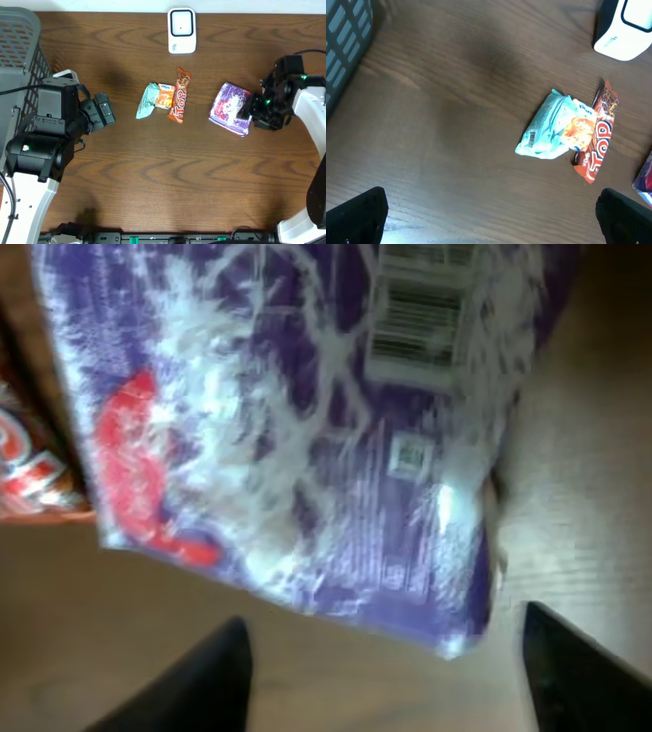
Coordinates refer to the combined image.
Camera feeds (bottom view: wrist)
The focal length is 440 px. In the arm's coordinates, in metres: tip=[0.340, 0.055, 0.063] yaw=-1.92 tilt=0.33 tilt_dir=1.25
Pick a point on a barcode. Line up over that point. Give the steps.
Barcode: pixel (418, 312)
Where the gripper would land: (441, 502)
Offset right in the picture ≈ 0.000 m
Offset up in the picture ≈ 0.066 m
Picture right, in the arm's axes = (cos(yaw), sin(yaw)) = (cos(-1.92), sin(-1.92)) = (-0.342, -0.940)
Picture up, in the arm's axes = (-sin(yaw), cos(yaw)) = (0.940, -0.342)
Move = offset right · picture right + offset up · picture up = 0.000 · (-0.342, -0.940) + 0.066 · (0.940, -0.342) = (0.062, -0.023) m
Target = tip + move = (0.340, 0.055) + (0.062, -0.023) = (0.402, 0.032) m
Length of the move = √(0.062² + (-0.023)²) = 0.066 m
Lined up before the move (within 0.02 m)? 0.066 ≥ 0.02, so no
